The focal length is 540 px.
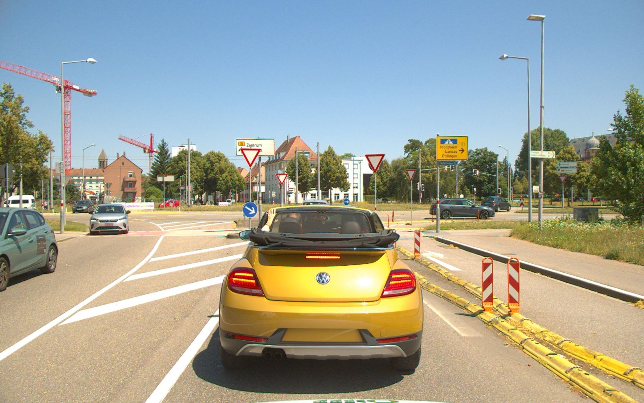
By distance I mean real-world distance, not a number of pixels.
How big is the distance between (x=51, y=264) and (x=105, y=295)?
4.19m

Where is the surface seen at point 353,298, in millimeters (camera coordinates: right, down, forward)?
(210, 756, 4311)

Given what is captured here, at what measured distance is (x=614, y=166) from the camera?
2436 cm

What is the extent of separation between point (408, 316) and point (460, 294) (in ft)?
16.5

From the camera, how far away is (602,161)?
24.8 m

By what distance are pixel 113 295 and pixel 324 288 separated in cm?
585

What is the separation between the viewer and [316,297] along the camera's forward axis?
427cm

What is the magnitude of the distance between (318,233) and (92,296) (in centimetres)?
496

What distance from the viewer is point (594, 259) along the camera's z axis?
13.0 meters

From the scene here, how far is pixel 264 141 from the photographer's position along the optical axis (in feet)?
83.6

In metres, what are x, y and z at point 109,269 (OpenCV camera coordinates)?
(-5.03, 1.57, 12.50)

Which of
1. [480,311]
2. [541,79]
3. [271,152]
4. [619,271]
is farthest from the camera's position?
[271,152]

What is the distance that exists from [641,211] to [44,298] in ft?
79.3

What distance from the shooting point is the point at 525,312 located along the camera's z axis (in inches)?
297

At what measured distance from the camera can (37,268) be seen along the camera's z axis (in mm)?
11624

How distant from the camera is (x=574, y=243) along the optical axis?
51.2 feet

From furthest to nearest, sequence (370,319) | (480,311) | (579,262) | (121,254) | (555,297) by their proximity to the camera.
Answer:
(121,254) → (579,262) → (555,297) → (480,311) → (370,319)

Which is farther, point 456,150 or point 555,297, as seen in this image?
point 456,150

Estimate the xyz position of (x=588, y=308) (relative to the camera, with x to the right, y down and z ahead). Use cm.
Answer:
(381, 153, 791)

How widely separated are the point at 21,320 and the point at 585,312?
7.70 meters

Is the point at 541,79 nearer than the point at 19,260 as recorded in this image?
No

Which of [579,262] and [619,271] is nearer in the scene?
[619,271]

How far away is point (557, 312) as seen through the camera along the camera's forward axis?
7.53 m
